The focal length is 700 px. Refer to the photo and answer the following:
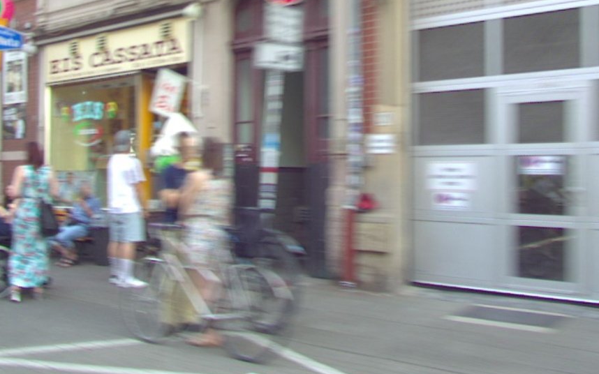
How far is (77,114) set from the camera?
11979mm

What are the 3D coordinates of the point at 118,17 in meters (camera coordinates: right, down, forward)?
(-2.71, -2.46, 10.26)

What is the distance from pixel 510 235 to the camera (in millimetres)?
6984

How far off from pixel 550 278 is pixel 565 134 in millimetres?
1887

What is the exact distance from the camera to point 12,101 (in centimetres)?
1221

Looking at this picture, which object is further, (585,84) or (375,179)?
(375,179)

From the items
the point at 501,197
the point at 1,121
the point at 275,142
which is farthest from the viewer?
the point at 1,121

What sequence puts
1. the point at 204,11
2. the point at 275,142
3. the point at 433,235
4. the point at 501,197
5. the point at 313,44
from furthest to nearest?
1. the point at 313,44
2. the point at 275,142
3. the point at 204,11
4. the point at 433,235
5. the point at 501,197

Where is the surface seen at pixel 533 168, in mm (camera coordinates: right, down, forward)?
(2288, -176, 6868)

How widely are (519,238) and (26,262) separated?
521 cm

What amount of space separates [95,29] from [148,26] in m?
1.11

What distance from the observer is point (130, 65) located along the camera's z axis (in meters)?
10.2

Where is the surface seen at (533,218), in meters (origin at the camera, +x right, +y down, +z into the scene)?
(2.29, 0.30, 6.87)

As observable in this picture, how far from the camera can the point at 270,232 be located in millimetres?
5085

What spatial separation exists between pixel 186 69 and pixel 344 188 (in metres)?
3.43

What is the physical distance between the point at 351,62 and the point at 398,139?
1.04 meters

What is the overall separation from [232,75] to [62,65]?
12.0 feet

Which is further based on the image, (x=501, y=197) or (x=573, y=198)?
(x=501, y=197)

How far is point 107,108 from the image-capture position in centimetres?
1053

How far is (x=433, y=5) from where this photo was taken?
24.6 ft

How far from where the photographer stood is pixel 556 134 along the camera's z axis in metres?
6.69

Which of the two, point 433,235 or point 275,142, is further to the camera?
point 275,142

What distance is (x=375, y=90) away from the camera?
7.64 meters
